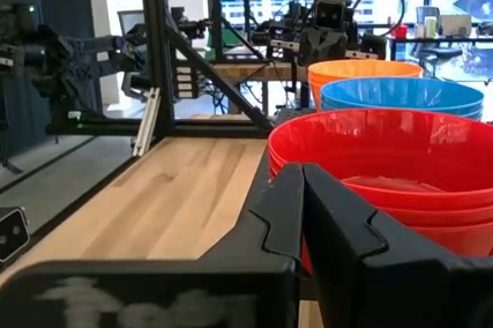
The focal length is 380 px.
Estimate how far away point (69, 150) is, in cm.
316.9
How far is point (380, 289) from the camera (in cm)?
5.5
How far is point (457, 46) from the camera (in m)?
4.697
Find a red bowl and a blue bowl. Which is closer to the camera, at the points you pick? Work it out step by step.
Red bowl: at (457, 163), depth ~ 20.7 cm
Blue bowl: at (425, 94), depth ~ 31.2 cm
Compare the depths: 20.7 < 31.2
Closer to the camera: red bowl
